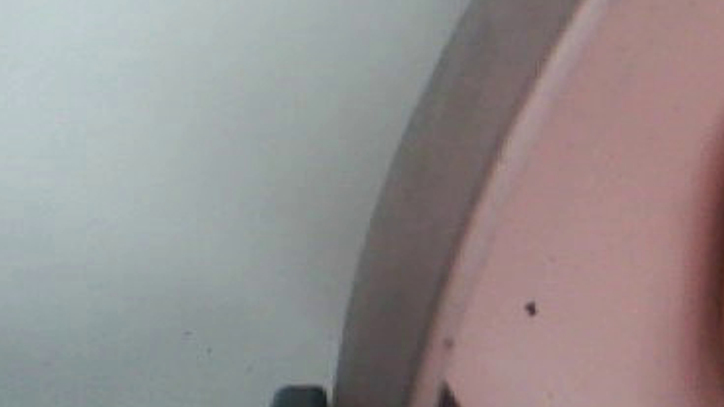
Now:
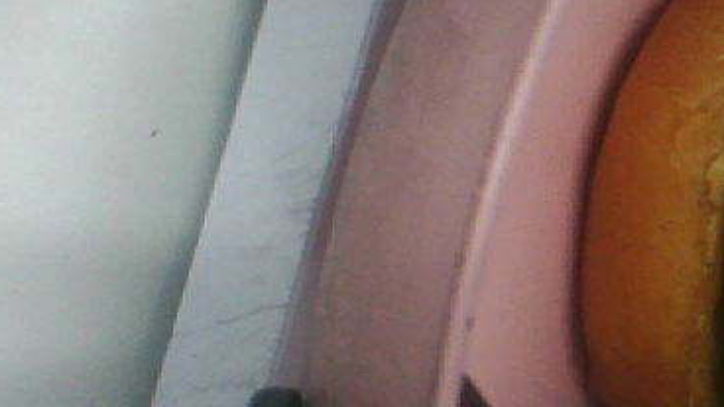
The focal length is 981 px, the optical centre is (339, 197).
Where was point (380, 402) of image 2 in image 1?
moved
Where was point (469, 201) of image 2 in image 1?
moved
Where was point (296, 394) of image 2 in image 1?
on the gripper
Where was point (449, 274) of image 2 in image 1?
moved
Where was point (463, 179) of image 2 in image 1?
moved
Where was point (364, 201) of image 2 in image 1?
moved
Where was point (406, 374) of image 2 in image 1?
moved
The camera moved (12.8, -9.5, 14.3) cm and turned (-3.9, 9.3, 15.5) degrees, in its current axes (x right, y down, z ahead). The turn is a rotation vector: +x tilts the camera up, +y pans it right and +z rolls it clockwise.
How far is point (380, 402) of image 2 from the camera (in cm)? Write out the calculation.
Same point in image 1: it moved, so can't triangulate
Depth ≈ 9.6 cm
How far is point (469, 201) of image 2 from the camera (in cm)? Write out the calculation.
Same point in image 1: it moved, so can't triangulate
Depth ≈ 8.8 cm
